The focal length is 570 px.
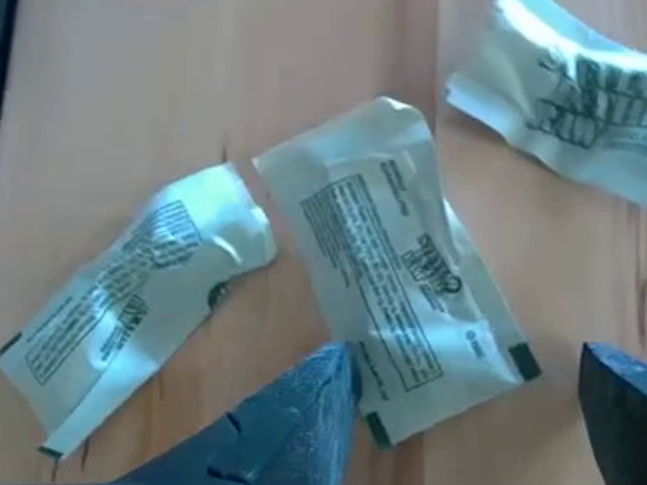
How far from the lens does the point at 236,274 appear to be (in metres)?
0.114

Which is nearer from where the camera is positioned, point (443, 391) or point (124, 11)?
point (443, 391)

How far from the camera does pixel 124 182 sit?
0.123 meters

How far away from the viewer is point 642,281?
0.097 metres

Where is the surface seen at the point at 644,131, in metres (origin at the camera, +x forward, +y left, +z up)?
(0.095, -0.057, 0.020)

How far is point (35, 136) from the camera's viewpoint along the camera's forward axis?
129mm

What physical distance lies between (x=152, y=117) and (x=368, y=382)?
0.229ft

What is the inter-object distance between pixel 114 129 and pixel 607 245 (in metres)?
0.101

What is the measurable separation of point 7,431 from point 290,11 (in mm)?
101

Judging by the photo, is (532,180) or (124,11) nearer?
(532,180)

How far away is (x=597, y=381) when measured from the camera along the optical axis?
8.9cm

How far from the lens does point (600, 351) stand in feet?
0.306

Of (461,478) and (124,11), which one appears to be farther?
(124,11)

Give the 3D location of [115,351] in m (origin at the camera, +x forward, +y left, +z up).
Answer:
(0.113, 0.038, -0.021)

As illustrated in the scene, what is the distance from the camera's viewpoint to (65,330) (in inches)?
4.52

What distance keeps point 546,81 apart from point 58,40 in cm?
10.2

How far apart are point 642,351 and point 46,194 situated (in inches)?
4.79

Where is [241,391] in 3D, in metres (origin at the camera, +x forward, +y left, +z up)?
(0.111, 0.015, -0.028)

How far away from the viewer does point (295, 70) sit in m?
0.119

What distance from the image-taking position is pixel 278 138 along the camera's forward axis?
4.61 inches

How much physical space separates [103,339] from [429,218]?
6.5cm
